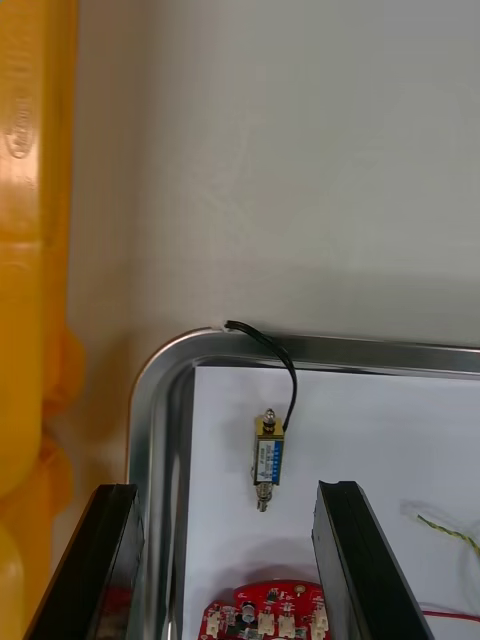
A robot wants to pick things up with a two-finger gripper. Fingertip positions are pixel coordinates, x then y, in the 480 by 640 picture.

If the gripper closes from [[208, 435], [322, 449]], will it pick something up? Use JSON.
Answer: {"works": true}

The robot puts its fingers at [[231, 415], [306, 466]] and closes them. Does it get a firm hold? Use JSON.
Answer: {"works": true}

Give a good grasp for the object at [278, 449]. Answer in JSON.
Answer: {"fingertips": [[230, 439], [300, 443]]}

